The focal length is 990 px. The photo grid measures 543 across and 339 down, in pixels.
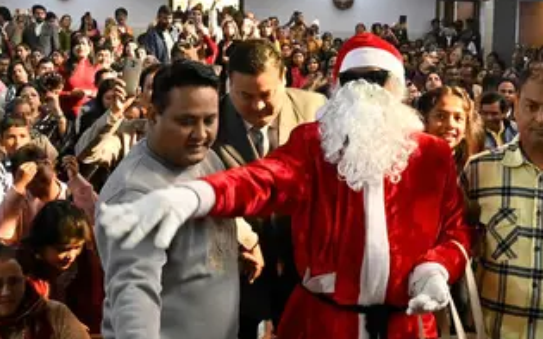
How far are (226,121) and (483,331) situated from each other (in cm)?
110

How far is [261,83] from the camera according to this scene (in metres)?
3.12

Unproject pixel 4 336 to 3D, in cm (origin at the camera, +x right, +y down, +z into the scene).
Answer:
(-79, 49, 291)

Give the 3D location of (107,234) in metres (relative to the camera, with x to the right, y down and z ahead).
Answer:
(-0.34, 0.14, 2.07)

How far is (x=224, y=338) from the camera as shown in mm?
2396

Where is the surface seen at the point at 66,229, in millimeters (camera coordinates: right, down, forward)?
(-698, 205, 3350)

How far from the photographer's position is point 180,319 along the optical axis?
7.56ft

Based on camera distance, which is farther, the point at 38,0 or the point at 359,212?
the point at 38,0

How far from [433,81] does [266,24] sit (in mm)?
7117

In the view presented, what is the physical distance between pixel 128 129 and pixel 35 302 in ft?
8.76

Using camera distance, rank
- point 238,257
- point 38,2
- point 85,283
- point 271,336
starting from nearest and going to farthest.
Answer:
point 238,257
point 85,283
point 271,336
point 38,2

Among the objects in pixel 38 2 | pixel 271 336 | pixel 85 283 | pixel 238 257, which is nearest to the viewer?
pixel 238 257

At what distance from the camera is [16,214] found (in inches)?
165

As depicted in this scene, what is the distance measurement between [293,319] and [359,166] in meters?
0.45

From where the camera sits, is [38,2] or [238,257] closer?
[238,257]

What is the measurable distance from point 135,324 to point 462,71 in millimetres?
10547

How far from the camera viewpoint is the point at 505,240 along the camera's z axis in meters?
2.73

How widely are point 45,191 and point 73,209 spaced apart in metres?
1.13

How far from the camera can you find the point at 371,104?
255 centimetres

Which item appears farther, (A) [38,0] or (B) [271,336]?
(A) [38,0]

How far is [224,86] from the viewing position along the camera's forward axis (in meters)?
4.79

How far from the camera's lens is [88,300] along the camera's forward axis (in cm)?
359

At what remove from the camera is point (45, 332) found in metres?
2.95
